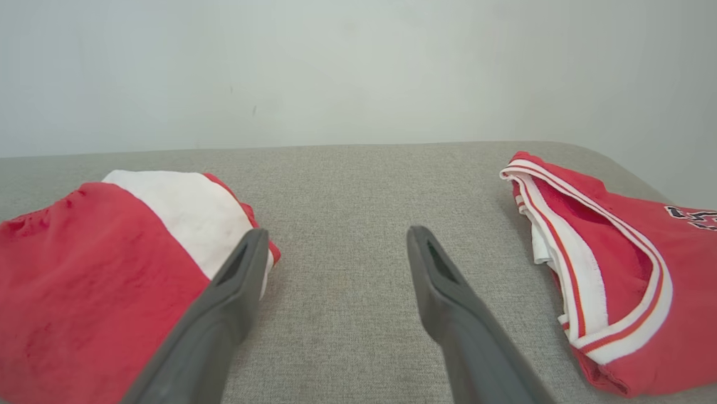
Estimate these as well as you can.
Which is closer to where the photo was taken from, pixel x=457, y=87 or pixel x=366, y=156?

pixel x=366, y=156

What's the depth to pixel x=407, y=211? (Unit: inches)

around 12.1 inches

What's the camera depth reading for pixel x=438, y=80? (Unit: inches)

around 23.9 inches

